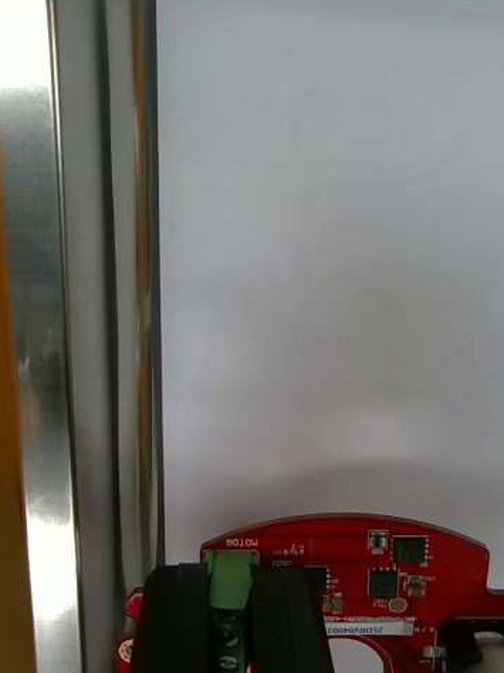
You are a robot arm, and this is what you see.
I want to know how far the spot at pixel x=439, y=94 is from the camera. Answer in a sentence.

The z-distance from the camera to the spot at pixel x=439, y=94 is 12.5 centimetres.

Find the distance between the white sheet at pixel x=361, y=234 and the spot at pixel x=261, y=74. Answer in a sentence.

Going straight from the white sheet at pixel x=361, y=234 to the spot at pixel x=261, y=74 covers 4.3 centimetres.

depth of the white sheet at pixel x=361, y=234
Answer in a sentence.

The white sheet at pixel x=361, y=234 has a depth from the camera of 13.2 centimetres.

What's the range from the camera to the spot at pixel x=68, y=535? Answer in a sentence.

The camera is separated from the spot at pixel x=68, y=535 by 11.9 centimetres.

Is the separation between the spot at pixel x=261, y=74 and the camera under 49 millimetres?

no

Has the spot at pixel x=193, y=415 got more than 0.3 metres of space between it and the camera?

no

